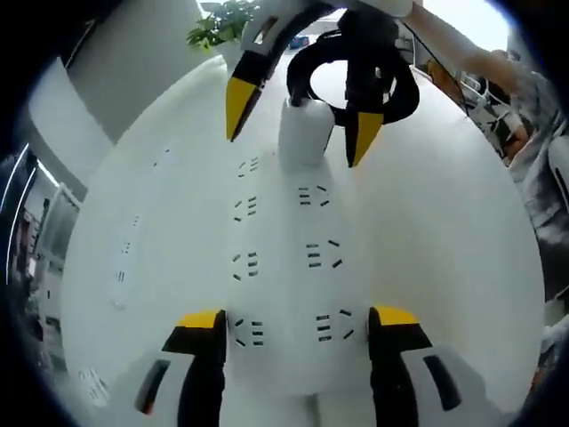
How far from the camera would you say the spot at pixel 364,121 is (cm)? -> 10.7
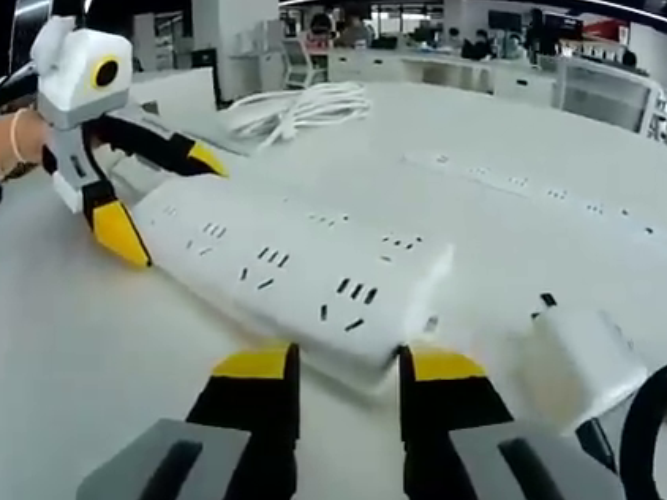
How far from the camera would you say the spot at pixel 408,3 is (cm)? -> 407.2
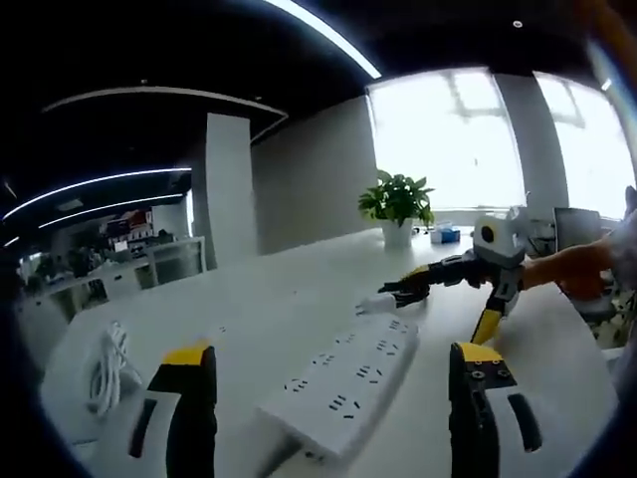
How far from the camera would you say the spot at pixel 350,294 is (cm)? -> 44.0
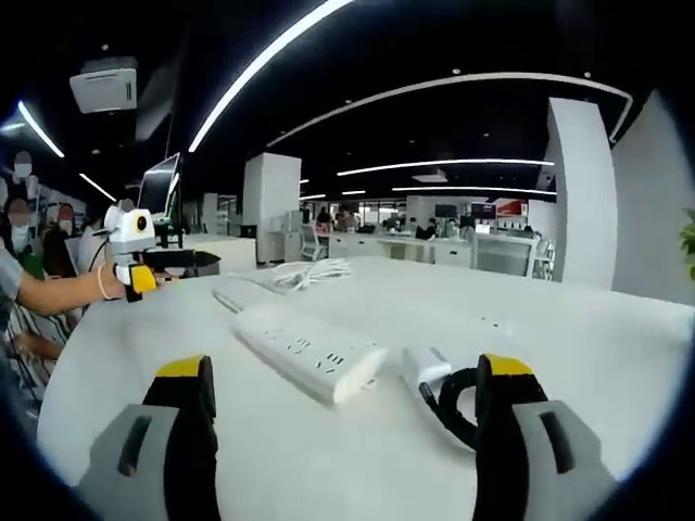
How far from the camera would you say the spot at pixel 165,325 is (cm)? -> 27.5
